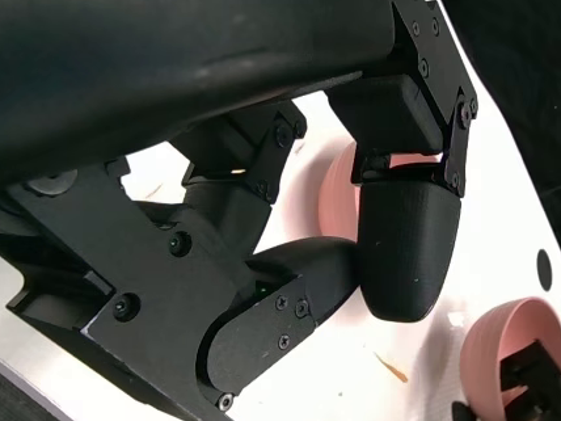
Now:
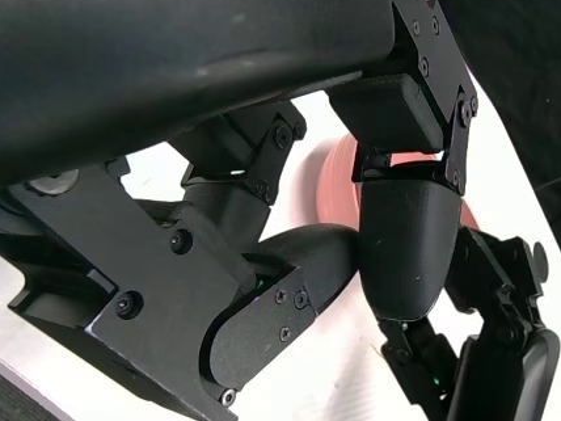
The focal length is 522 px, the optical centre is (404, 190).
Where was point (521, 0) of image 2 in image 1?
[531, 7]
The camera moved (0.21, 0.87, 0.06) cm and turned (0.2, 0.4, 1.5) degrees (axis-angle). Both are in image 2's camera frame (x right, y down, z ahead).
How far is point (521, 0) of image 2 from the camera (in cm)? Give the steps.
Same point in image 1: (531, 7)
Lens distortion: small
Without the rotation = (531, 7) rotated by (-0.2, -0.4, -1.5) degrees = (522, 6)
Parallax in y = 6 - 0 = 6 px, too small to triangulate
Estimated depth: about 79.5 cm
